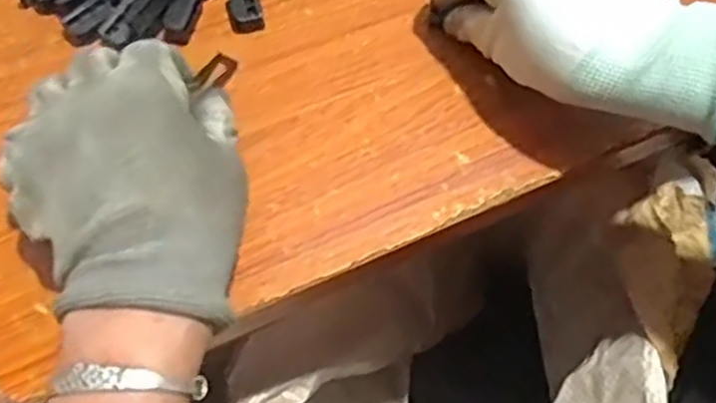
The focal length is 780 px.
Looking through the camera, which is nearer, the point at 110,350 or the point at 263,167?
the point at 110,350

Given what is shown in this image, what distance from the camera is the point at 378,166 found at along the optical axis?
395 mm

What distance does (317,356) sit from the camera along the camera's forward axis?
1.822ft

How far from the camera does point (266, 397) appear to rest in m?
0.504

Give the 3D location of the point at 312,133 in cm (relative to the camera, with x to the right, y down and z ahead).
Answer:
(-2.3, -3.5, 40.2)

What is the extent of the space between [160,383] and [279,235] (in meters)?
0.103

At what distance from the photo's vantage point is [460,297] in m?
0.759

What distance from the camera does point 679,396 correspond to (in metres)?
0.473

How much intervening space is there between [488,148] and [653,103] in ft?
0.306

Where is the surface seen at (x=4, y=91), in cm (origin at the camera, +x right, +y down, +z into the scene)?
(-18.3, -5.7, 41.2)

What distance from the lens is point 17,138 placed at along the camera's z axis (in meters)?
0.343

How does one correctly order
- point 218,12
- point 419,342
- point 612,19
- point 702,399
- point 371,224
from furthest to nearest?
1. point 419,342
2. point 702,399
3. point 218,12
4. point 371,224
5. point 612,19

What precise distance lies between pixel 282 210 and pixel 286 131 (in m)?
0.044

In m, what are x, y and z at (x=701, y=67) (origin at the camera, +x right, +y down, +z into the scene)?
(0.139, -0.054, 0.309)

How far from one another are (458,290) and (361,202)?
1.298 feet

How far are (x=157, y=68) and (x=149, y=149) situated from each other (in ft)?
0.143

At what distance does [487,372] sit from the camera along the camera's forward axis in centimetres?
77.7

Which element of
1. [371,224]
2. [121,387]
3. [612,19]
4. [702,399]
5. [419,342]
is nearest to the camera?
[121,387]

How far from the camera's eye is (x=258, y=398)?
1.649 ft

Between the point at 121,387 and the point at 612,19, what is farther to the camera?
the point at 612,19

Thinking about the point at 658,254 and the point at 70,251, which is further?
the point at 658,254

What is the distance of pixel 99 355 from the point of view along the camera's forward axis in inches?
11.63

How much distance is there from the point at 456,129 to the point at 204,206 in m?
0.145
